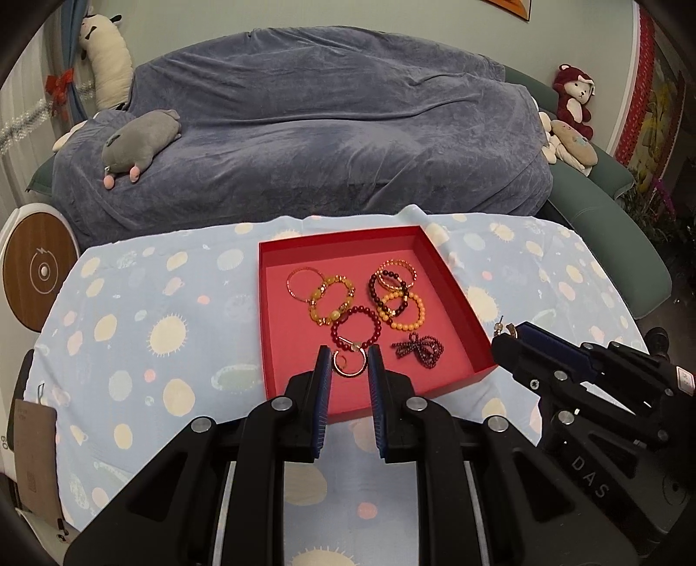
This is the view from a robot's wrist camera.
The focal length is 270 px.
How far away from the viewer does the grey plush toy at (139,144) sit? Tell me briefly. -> Roughly 66.9 cm from the viewpoint.
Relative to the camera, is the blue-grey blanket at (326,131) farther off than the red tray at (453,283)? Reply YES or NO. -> YES
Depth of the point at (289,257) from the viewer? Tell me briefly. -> The camera is 38.2 cm from the point at (289,257).
